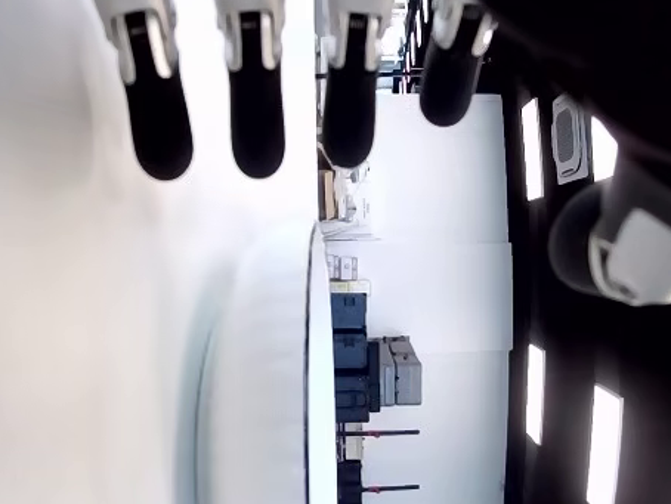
The spot at pixel (226, 497) vs the spot at pixel (482, 136): is the first one nearer the camera? Answer yes or no.
Answer: yes
Which has the lower depth value, the spot at pixel (550, 379) or the spot at pixel (243, 293)?
Answer: the spot at pixel (243, 293)
What is the direct line distance between the spot at pixel (152, 318) and the spot at pixel (450, 345)?
Answer: ~3.32 meters
Going by depth from the camera, is the spot at pixel (152, 318) the nearer one relative to the spot at pixel (478, 371)? Answer yes or no.
Answer: yes
In this picture, how far from the camera is the spot at pixel (450, 345)?
Answer: ~3.36 meters
